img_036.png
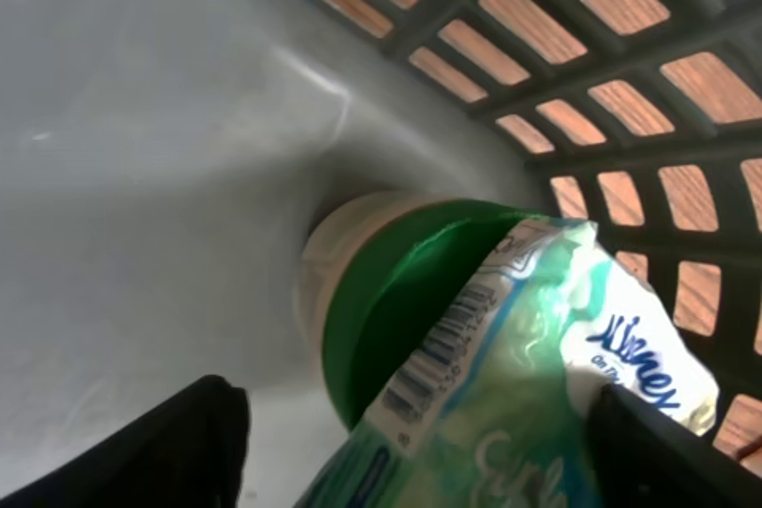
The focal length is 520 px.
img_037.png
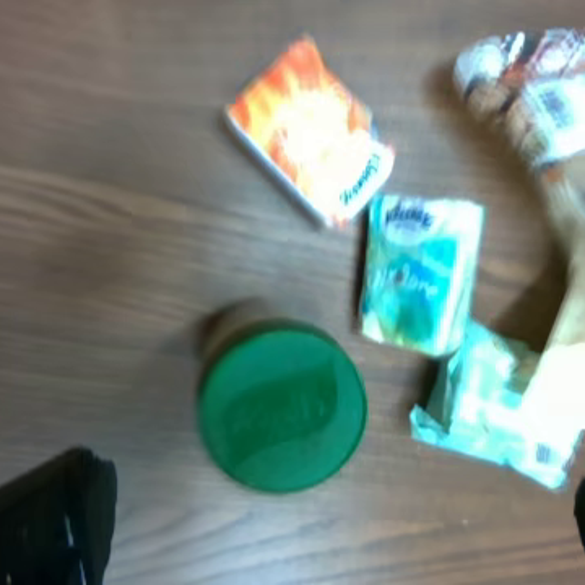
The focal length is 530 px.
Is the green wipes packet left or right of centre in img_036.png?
right

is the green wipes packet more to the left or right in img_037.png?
right

